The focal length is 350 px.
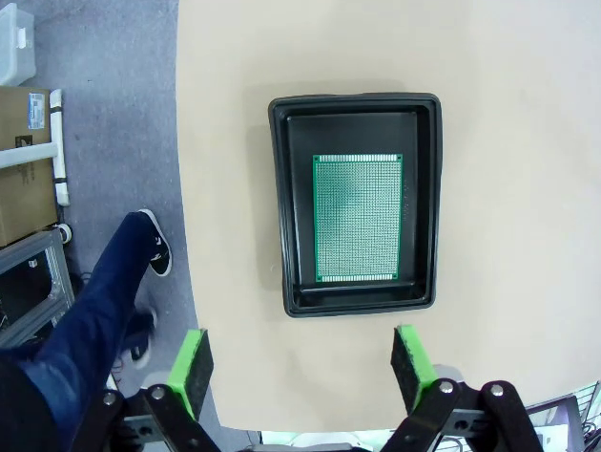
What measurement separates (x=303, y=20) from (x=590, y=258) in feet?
1.376

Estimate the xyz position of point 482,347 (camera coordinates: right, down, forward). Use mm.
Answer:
(214, 142, 350)

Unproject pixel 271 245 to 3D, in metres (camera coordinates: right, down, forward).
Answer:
(-0.027, 0.018, 0.321)

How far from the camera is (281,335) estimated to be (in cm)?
35.0

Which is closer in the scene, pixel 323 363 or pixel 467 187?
pixel 467 187

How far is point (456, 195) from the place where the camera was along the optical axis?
0.302 m

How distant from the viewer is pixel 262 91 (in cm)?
28.2

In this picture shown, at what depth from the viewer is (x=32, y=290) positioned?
1.051m

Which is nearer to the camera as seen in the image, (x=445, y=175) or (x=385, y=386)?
(x=445, y=175)

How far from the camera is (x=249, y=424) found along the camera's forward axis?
394 mm

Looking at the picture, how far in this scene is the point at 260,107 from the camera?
286 mm

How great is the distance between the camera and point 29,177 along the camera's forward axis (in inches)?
40.24

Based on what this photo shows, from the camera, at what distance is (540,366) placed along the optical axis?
0.360 m

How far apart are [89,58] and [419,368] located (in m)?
1.437

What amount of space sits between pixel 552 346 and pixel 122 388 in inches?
74.70

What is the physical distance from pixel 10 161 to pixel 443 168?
1.259 m

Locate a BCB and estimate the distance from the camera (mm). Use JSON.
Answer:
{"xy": [357, 216], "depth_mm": 309}

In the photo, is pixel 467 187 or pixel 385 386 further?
pixel 385 386
